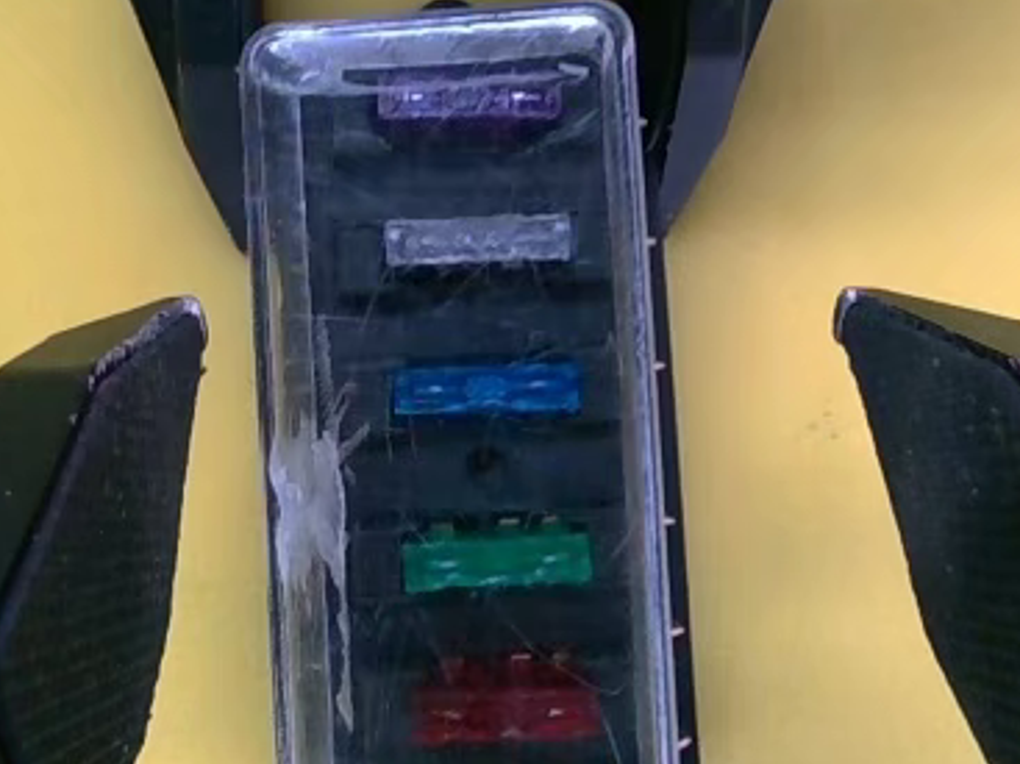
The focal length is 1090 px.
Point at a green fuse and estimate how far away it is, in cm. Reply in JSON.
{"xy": [548, 554], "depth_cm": 11.4}
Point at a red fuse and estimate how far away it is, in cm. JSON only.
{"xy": [518, 698], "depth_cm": 11.3}
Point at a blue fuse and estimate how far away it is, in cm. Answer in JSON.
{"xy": [493, 387], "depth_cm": 11.6}
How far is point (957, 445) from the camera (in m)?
0.082
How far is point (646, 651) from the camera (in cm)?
11.3
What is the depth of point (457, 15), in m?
0.113
